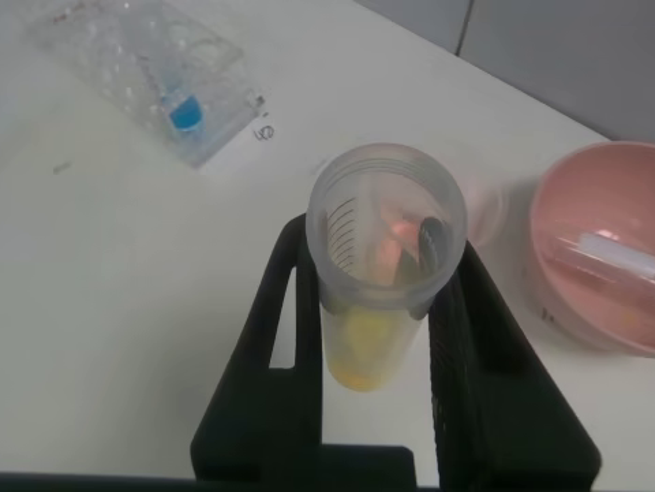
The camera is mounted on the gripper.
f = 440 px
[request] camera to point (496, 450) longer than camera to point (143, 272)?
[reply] No.
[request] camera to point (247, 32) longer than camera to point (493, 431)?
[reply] Yes.
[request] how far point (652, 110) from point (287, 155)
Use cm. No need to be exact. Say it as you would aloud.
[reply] Thirty centimetres.
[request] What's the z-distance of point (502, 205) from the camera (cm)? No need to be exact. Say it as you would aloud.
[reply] Thirty-seven centimetres.
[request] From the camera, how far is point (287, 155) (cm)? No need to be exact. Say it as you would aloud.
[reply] Forty centimetres.
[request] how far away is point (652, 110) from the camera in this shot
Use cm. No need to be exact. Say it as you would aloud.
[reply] Thirty-five centimetres.
